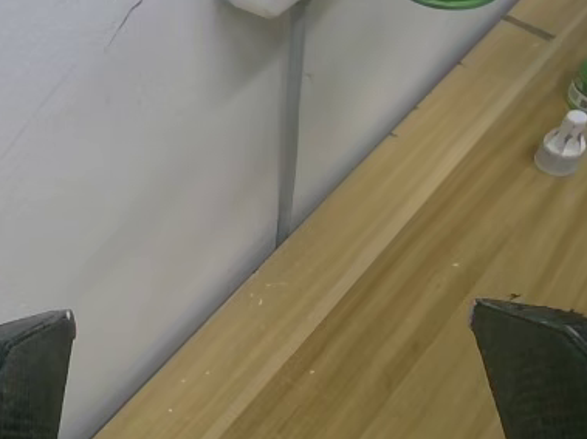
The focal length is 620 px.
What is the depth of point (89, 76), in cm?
21.2
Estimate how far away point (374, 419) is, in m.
0.31
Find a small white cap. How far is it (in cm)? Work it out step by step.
Pixel: (562, 147)
Edges: (551, 173), (579, 111)
Size in pixels = √((579 - 551)² + (173 - 111)²) = 68 px
Real size ≈ 4.0 cm
Distance from the camera = focal length · real size / size in pixels = 620 · 4.0 / 68 = 36.5 cm
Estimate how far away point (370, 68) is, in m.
0.38
